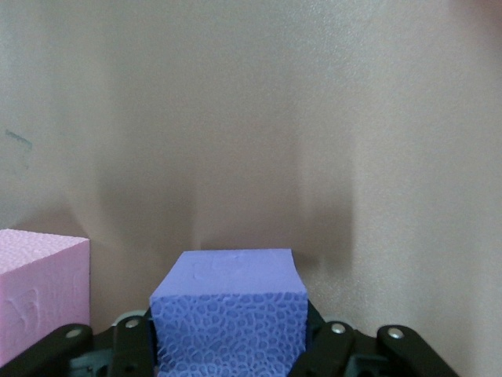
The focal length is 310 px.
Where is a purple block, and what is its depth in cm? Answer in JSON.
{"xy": [229, 308], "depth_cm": 11.4}
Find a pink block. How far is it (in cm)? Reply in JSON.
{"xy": [44, 267], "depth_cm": 15.4}
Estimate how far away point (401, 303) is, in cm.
16.4
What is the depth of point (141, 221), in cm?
18.1
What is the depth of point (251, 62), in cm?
16.2
